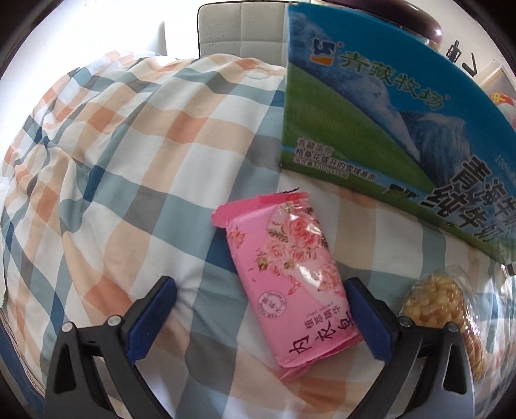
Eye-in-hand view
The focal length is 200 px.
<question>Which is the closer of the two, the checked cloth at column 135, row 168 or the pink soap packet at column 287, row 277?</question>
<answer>the pink soap packet</answer>
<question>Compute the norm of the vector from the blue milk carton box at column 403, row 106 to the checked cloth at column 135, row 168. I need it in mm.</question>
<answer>around 175mm</answer>
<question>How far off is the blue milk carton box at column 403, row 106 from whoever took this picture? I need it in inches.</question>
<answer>around 2.3in</answer>
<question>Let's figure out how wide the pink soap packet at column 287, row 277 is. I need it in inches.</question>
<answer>around 1.8in</answer>
